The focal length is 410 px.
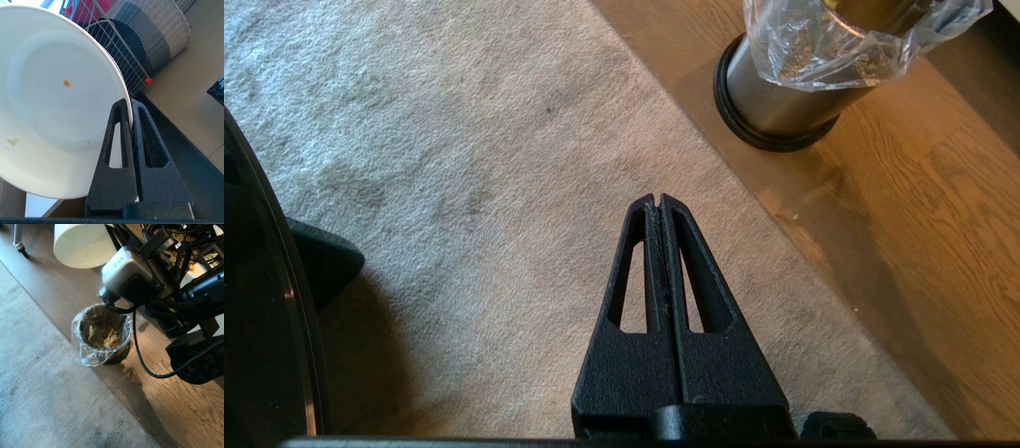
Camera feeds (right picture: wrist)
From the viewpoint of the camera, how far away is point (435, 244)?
0.665 metres

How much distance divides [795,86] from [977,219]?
52.1 centimetres

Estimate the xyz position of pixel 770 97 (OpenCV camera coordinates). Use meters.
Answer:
(0.215, -0.200, 0.599)

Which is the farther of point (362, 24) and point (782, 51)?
point (362, 24)

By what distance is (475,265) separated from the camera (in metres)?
0.663

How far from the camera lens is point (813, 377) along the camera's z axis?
0.663 metres

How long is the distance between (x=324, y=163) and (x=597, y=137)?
0.461 metres

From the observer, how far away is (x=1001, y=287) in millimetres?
697

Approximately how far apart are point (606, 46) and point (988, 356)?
0.842 m

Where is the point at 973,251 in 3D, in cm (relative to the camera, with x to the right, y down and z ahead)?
(60.7, 3.0, 70.3)

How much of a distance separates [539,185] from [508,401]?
348mm

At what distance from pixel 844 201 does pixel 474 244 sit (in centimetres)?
63.0

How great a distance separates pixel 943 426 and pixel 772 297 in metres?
0.344

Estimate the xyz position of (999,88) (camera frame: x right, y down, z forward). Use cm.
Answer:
(68.6, -26.3, 74.0)

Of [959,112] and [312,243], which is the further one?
[959,112]

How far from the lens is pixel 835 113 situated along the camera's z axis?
0.617 meters

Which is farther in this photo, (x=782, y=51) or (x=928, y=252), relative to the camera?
(x=928, y=252)

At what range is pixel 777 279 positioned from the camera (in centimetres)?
68.2

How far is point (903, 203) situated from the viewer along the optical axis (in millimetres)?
710

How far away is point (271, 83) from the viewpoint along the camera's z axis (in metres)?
0.696

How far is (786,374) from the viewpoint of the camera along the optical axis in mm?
662
